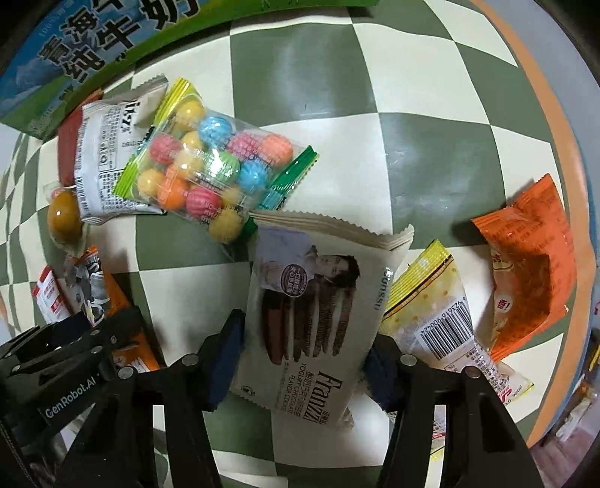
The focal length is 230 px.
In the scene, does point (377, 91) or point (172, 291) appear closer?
point (377, 91)

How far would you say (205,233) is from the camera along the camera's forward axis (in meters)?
0.135

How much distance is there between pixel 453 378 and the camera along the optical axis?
0.205 feet

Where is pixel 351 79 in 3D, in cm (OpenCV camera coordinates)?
(3.4, -11.2, 11.5)

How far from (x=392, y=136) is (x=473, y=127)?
0.232 ft

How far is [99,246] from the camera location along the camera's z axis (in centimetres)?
14.4

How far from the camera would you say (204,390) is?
0.205 ft

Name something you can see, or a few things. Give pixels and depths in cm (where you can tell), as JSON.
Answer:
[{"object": "cream Franzzi cookie pack", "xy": [311, 308], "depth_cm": 9.1}, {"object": "gumballs", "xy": [210, 173]}, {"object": "orange bag", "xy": [533, 270]}, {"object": "green milk carton box", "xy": [86, 49]}, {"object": "yellow pack", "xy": [439, 311]}]

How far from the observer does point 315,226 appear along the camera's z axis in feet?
0.287

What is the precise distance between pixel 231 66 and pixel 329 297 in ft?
0.530

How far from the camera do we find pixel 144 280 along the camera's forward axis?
0.470 ft

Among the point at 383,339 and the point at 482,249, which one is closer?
the point at 383,339

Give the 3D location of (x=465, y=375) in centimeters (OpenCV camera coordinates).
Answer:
(6.2, 4.5, 6.1)

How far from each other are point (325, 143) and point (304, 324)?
0.317ft

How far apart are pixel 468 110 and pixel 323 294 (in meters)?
0.168

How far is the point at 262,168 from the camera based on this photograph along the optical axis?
11.5 cm

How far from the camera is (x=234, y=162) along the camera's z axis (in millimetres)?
113
